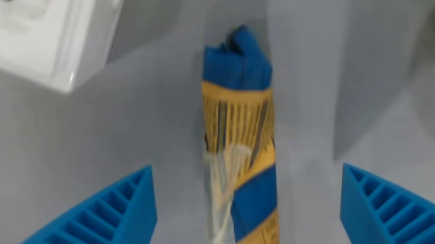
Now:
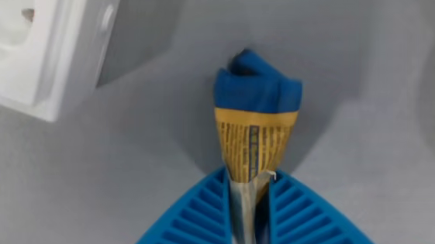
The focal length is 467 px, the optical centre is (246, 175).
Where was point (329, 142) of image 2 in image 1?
[324, 116]
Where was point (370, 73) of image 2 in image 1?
[364, 51]
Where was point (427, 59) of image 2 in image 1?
[418, 38]
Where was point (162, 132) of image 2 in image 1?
[168, 106]
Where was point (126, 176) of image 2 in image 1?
[134, 147]
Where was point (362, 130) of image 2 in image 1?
[356, 106]
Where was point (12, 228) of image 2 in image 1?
[26, 196]
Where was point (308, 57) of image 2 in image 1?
[306, 35]
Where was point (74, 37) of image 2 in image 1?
[89, 13]
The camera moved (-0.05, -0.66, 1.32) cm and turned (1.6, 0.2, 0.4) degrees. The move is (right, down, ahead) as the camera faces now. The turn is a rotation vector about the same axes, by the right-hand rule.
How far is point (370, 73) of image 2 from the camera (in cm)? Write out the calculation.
In image 1: (364, 51)
Lens distortion: small
Without the rotation = (364, 51) rotated by (-1.6, -0.2, -0.4) degrees = (361, 64)
Parallax in x = 361 - 370 = -9 px, too small to triangulate
Estimated depth: about 18.8 cm
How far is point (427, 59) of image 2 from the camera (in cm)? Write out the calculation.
In image 1: (418, 38)
Lens distortion: small
Without the rotation = (418, 38) rotated by (-1.6, -0.2, -0.4) degrees = (414, 51)
Parallax in x = 414 - 427 = -13 px
Pixels from centre = 414 - 246 = 168 px
Depth = (focal length * move right - pixels from centre * move ahead) / parallax = (467 * (-0.05) - 168 * 1.32) / (-13) = (-23.35 - 221.76) / (-13) = -245.11 / (-13) = 18.9 cm
